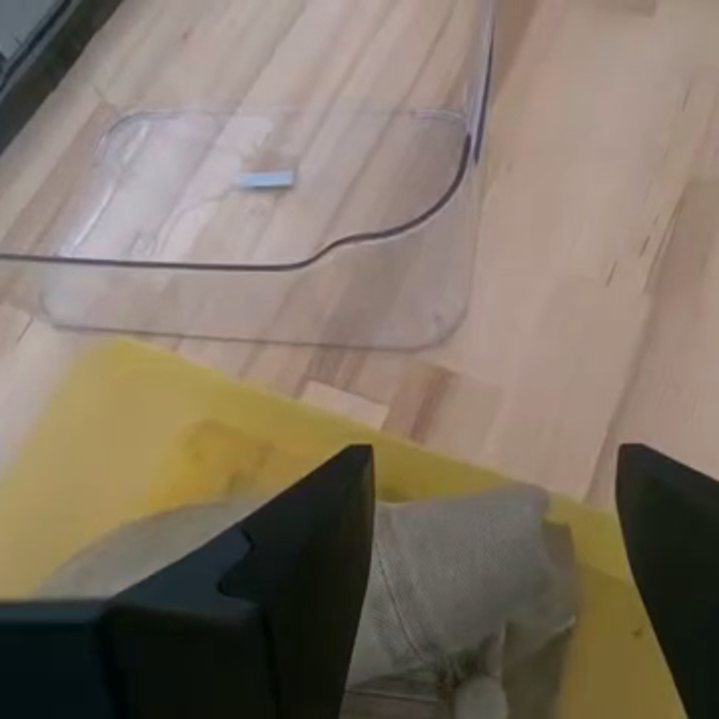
Are my fingertips within 30 centimetres of the yellow bin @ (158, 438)? Return a boolean.
true
